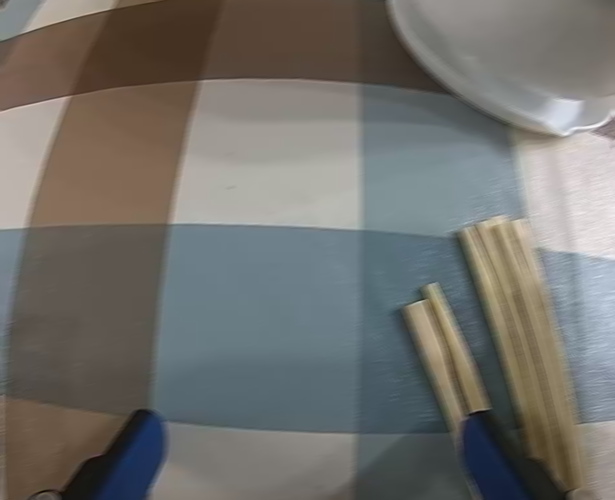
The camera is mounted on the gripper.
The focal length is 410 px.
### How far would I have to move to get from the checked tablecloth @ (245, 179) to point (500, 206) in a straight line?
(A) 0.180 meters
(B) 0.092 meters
B

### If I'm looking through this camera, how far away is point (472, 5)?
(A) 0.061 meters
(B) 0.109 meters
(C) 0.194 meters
B

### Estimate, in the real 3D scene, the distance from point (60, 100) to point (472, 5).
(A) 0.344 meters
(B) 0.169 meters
B

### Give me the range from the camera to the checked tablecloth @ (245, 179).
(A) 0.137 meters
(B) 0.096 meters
A

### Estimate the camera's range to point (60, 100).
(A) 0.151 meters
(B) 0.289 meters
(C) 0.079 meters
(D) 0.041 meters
A

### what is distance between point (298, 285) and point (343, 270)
0.015 meters

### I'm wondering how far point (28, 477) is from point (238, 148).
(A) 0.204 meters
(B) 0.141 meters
B

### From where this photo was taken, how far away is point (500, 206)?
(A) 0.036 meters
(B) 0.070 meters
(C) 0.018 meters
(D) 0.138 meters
D

